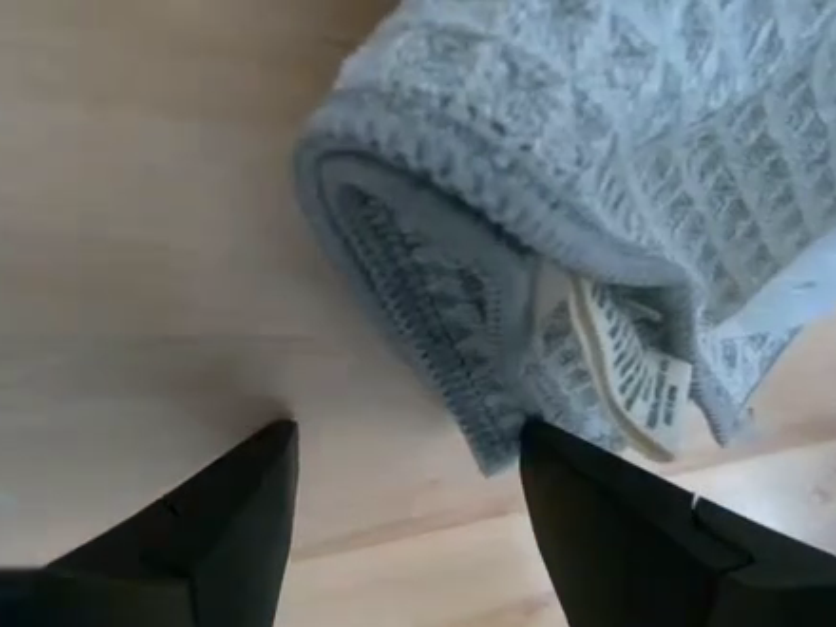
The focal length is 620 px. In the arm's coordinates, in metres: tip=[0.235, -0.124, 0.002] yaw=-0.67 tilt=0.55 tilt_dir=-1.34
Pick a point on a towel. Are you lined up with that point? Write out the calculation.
Towel: pixel (683, 154)
Spot straight below the gripper: (387, 420)
Gap right in the picture: about 0.036 m
Gap up in the picture: about 0.051 m
Picture right, in the arm's axes = (cos(yaw), sin(yaw)) = (cos(-0.67), sin(-0.67)) = (0.784, -0.621)
Picture up, in the arm's axes = (-sin(yaw), cos(yaw)) = (0.621, 0.784)
Move = gap right * picture right + gap up * picture up = 0.036 * (0.784, -0.621) + 0.051 * (0.621, 0.784) = (0.060, 0.018) m
Target = tip + move = (0.235, -0.124) + (0.060, 0.018) = (0.295, -0.106) m
Length of the move = sqrt(0.060^2 + 0.018^2) = 0.063 m
Lined up (within 0.02 m)? 0.063 >= 0.02, so no
